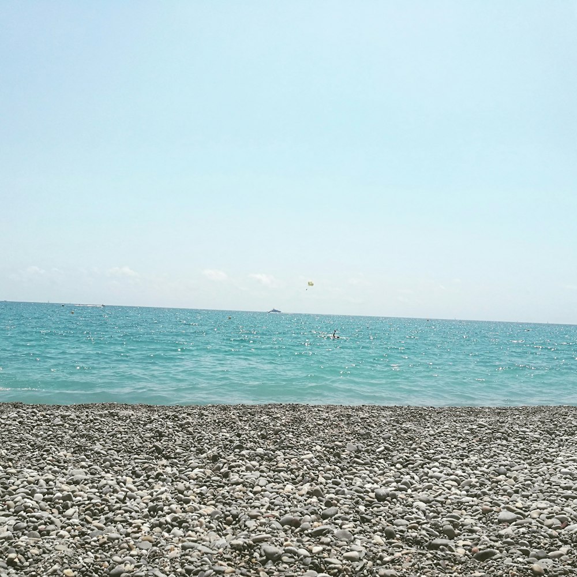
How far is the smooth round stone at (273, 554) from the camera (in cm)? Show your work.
Endpoints: (263, 552), (282, 552)
Physical span ≈ 22.5 cm
Apparent span = 282 − 263 = 19 px
Focal length ≈ 430 px
Depth = focal length × physical span ÷ apparent span = 430 × 22.5 ÷ 19 = 509.2 cm
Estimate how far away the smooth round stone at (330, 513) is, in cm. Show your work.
Endpoints: (320, 516), (338, 509)
Physical span ≈ 26.8 cm
Apparent span = √((338 − 320)² + (516 − 509)²) = 19 px
Depth = focal length × physical span ÷ apparent span = 430 × 26.8 ÷ 19 = 606.5 cm
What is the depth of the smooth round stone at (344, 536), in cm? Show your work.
Endpoints: (334, 533), (353, 537)
Physical span ≈ 24.9 cm
Apparent span = √((353 − 334)² + (537 − 533)²) = 19 px
Depth = focal length × physical span ÷ apparent span = 430 × 24.9 ÷ 19 = 563.5 cm
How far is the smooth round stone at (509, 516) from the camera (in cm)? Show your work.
Endpoints: (497, 516), (518, 517)
Physical span ≈ 28.1 cm
Apparent span = √((518 − 497)² + (517 − 516)²) = 21 px
Depth = focal length × physical span ÷ apparent span = 430 × 28.1 ÷ 21 = 575.4 cm
